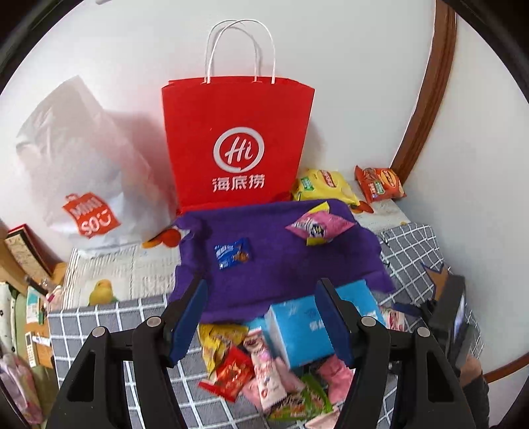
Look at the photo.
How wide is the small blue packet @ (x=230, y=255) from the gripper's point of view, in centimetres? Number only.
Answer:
3.8
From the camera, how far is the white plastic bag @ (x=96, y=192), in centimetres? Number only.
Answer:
22.2
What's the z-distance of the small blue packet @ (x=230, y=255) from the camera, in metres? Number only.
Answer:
0.336
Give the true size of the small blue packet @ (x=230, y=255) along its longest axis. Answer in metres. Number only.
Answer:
0.058
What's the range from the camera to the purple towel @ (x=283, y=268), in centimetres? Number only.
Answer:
34.6
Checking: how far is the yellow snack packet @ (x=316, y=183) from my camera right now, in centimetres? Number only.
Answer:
46.3
